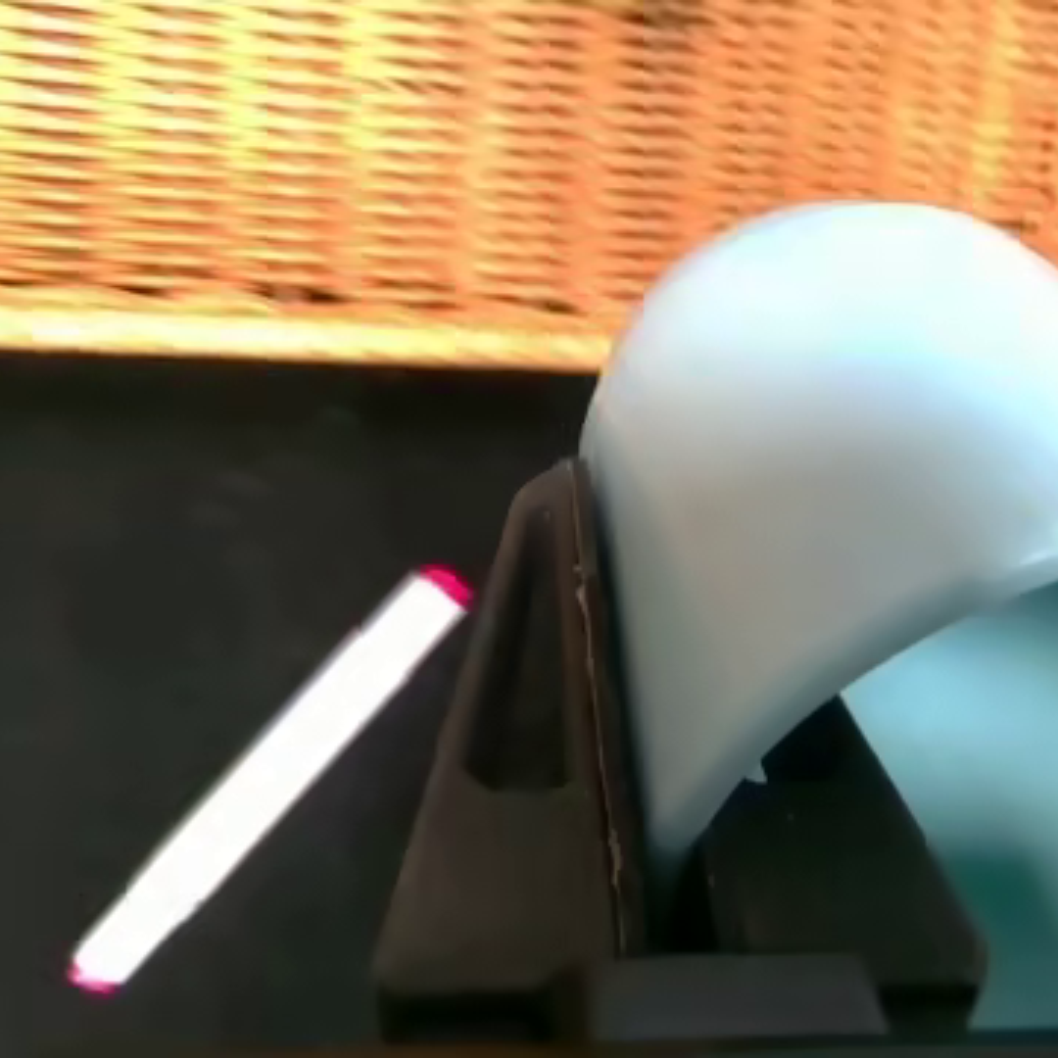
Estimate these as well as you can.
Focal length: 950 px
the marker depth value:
263 mm
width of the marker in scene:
20 mm
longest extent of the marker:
157 mm
